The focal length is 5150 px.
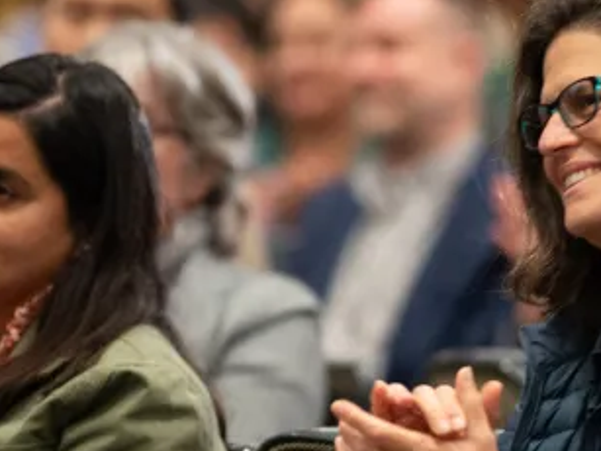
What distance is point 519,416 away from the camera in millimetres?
5792

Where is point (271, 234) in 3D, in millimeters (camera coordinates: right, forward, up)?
(-79, 13781, -24)

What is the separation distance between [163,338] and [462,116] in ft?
17.9

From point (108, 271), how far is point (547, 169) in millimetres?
1226

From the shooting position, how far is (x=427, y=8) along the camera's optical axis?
40.8 ft

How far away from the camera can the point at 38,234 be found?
671 cm

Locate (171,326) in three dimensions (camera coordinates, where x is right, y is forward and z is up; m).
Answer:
(-0.17, 6.83, -0.13)

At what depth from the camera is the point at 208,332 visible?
8455 millimetres

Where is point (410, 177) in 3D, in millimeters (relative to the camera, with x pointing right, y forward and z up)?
(255, 11964, 111)

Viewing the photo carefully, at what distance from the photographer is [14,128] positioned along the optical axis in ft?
22.1

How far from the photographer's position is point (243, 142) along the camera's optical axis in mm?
9033

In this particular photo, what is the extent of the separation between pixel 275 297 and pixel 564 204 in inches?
115

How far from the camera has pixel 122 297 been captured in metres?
6.70

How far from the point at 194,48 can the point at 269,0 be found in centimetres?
1005

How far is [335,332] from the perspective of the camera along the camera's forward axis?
38.2 feet

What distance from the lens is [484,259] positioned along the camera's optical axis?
1097cm

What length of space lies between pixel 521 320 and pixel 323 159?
422 cm

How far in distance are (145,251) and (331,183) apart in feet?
21.5
